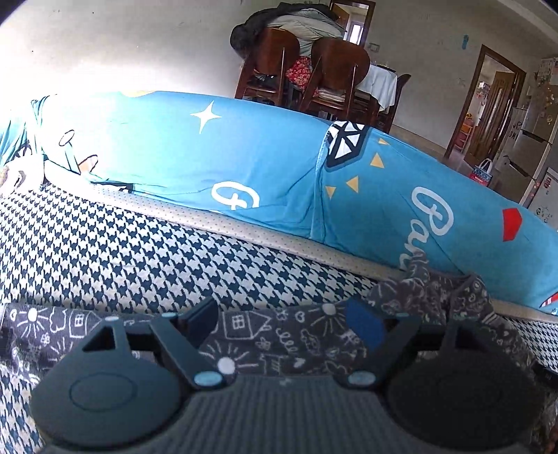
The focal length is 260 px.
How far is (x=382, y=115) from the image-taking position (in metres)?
1.71

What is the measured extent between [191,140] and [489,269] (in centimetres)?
54.0

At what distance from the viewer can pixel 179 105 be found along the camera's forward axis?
1.129 ft

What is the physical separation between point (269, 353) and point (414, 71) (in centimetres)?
413.9

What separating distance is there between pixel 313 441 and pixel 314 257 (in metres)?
0.32

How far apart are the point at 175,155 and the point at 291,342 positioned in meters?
0.32

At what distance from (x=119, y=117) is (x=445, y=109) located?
4136 millimetres

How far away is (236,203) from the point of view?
379 millimetres

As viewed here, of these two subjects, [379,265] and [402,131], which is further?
[402,131]

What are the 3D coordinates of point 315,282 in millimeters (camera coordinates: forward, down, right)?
(335, 53, 40)

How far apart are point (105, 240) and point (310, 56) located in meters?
1.58

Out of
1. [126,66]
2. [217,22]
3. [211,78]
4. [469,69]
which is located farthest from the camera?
[469,69]

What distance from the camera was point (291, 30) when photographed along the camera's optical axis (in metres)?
1.14

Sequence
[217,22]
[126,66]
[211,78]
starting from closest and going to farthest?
1. [126,66]
2. [217,22]
3. [211,78]

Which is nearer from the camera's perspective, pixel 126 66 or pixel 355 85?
pixel 126 66

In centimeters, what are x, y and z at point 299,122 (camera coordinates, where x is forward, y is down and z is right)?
(33.8, -16.7, 2.0)

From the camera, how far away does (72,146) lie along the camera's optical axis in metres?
0.38

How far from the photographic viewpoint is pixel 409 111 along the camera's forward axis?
320.7 cm

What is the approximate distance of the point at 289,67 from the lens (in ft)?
4.46

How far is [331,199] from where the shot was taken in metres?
0.36

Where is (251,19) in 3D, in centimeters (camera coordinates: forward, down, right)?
(113.2, -133.3, -19.8)

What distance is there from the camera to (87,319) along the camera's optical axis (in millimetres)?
214

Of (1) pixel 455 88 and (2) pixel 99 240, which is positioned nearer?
(2) pixel 99 240
